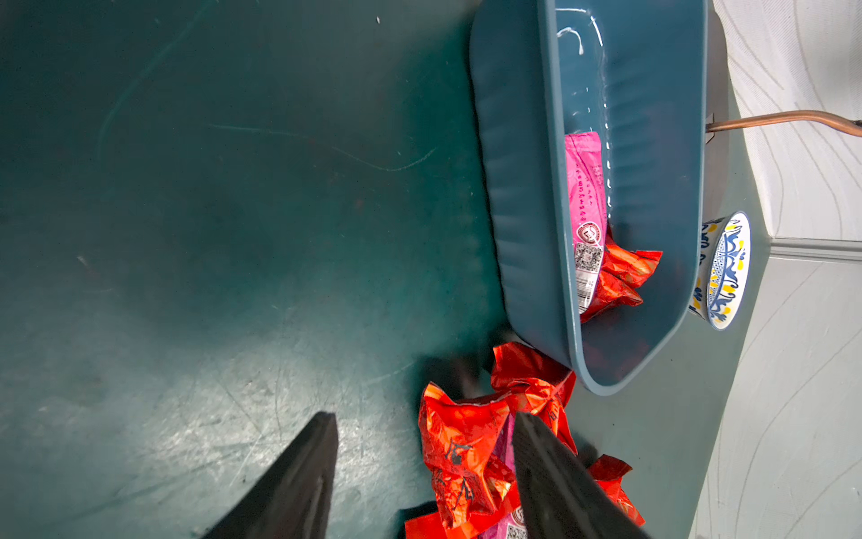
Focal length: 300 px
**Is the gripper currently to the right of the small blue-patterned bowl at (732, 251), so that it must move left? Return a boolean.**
False

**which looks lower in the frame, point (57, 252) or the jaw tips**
The jaw tips

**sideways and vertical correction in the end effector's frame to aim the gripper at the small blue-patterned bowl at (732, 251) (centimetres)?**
35.6 centimetres to the right / 5.9 centimetres down

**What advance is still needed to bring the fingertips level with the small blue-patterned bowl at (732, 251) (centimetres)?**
25.6 centimetres

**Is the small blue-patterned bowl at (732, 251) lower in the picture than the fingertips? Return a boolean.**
False

